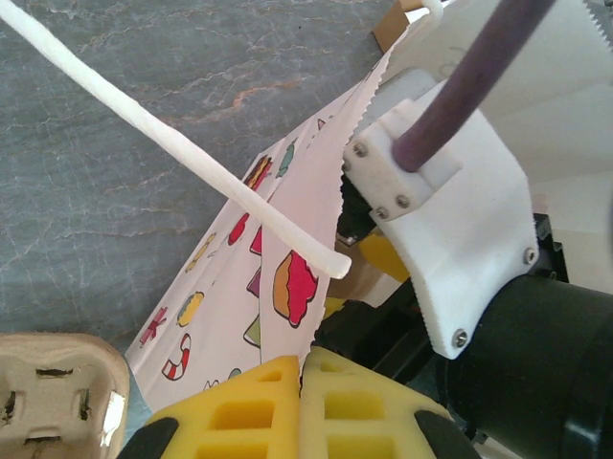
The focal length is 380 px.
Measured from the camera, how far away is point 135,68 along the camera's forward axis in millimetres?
348

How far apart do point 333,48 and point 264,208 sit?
15.33 inches

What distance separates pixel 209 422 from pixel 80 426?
0.28 meters

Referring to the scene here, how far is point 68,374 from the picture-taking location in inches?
10.81

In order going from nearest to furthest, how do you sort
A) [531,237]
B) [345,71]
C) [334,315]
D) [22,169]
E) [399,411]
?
1. [399,411]
2. [531,237]
3. [334,315]
4. [22,169]
5. [345,71]

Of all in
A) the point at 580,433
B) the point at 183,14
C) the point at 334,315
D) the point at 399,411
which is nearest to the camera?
the point at 399,411

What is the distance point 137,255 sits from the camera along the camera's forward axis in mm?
326

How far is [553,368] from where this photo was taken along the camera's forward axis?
96 mm

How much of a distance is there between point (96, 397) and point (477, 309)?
0.894 ft

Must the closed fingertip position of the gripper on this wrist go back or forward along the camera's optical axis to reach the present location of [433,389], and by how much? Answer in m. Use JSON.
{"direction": "forward", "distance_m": 0.029}

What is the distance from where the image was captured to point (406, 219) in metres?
0.10

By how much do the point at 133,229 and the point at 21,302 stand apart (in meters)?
0.10

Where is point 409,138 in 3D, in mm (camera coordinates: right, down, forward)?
(26, -22, 90)

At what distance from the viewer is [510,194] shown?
115mm

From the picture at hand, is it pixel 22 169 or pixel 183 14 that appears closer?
pixel 22 169

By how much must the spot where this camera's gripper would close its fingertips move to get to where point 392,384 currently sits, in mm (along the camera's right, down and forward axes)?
(16, -5, -22)

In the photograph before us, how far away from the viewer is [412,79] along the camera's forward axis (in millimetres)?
110

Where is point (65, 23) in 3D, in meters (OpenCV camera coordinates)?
(-0.210, -0.185, 0.332)

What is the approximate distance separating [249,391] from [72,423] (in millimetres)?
277

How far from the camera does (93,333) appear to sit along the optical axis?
30.5cm

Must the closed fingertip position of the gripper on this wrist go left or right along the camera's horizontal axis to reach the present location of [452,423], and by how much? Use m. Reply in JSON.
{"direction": "right", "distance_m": 0.023}

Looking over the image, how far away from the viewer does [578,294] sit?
10.7cm

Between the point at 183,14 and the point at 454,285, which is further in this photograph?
the point at 183,14

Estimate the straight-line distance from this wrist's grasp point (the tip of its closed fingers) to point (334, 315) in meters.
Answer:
0.05

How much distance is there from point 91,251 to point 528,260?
315 millimetres

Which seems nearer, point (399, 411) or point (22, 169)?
point (399, 411)

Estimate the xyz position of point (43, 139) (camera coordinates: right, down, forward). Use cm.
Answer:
(-21.7, -7.7, 31.3)
